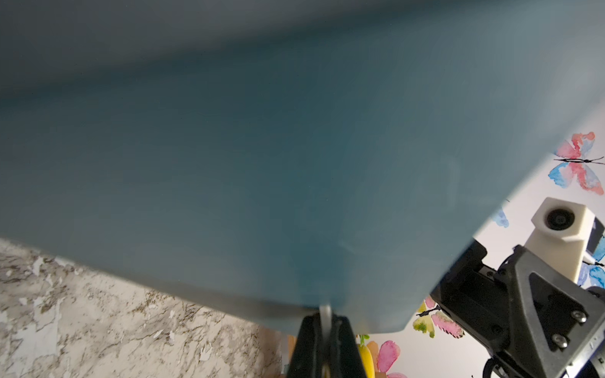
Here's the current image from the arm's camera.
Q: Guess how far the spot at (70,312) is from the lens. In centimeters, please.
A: 19.0 centimeters
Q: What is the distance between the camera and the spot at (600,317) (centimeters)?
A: 12.6 centimeters
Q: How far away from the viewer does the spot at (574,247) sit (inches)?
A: 7.3 inches
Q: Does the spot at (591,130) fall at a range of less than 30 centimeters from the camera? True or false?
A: false
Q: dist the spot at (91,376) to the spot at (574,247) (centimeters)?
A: 37.4 centimeters
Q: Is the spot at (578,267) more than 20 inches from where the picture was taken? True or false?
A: false
